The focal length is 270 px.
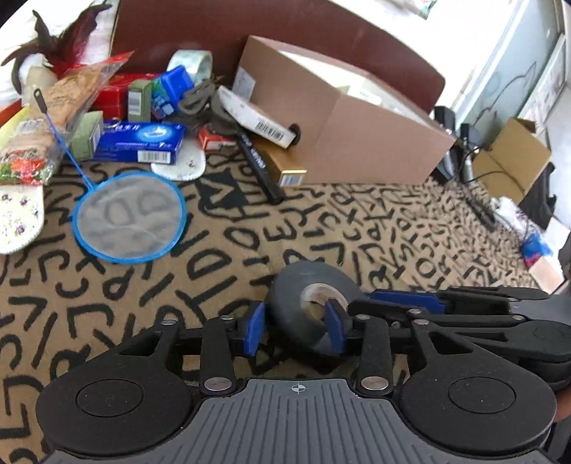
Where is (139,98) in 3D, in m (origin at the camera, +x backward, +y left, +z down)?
(-0.222, 0.171, -0.157)

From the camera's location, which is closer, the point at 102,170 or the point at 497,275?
the point at 102,170

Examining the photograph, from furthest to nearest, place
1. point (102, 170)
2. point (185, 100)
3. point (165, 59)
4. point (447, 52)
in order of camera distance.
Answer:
point (447, 52) → point (165, 59) → point (185, 100) → point (102, 170)

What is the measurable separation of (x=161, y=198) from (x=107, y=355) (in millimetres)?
168

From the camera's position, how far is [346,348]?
0.095 m

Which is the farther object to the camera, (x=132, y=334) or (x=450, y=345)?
(x=132, y=334)

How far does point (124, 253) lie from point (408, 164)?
38.1cm

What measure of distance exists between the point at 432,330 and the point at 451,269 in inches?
10.20

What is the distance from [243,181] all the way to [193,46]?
27.0cm

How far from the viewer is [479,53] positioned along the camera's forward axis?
0.611m

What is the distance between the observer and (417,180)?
1.420 ft

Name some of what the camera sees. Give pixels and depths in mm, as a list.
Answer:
- brown cardboard box [357, 118]: 246 mm
- patterned carpet [357, 228]: 274 mm

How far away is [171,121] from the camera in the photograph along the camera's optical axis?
10.83 inches

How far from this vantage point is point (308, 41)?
38.7 cm

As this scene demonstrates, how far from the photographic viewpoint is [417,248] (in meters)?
0.295

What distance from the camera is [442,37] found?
510mm

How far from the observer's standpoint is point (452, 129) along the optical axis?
1.691ft

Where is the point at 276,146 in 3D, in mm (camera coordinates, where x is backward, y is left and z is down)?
(-284, 21, -107)
